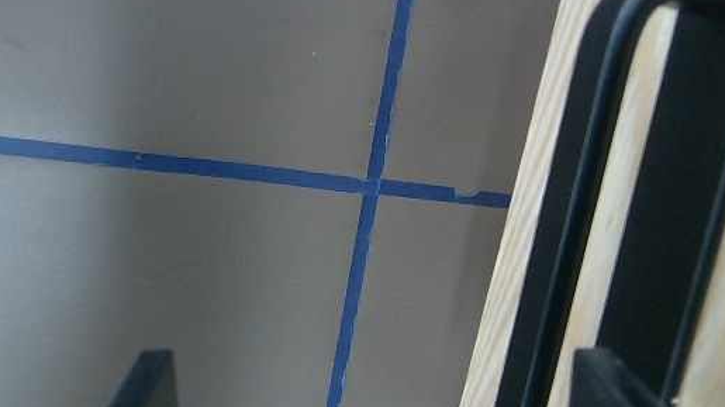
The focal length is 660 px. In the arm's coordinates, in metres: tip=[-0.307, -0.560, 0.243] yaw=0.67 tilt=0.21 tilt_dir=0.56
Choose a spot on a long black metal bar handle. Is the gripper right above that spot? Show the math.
Long black metal bar handle: at (620, 16)
Spot straight below the gripper: (267, 185)
Error right in the picture ≈ 0.046 m
Error up in the picture ≈ 0.080 m
Picture right, in the arm's axes = (cos(yaw), sin(yaw)) = (cos(0.67), sin(0.67)) = (0.784, 0.621)
Picture up, in the arm's axes = (-sin(yaw), cos(yaw)) = (-0.621, 0.784)
Move = error right × picture right + error up × picture up = 0.046 × (0.784, 0.621) + 0.080 × (-0.621, 0.784) = (-0.014, 0.091) m
Target = tip + move = (-0.307, -0.560) + (-0.014, 0.091) = (-0.321, -0.469) m
Distance to move = √((-0.014)² + 0.091²) = 0.092 m
Lined up (within 0.02 m)? 0.092 ≥ 0.02, so no
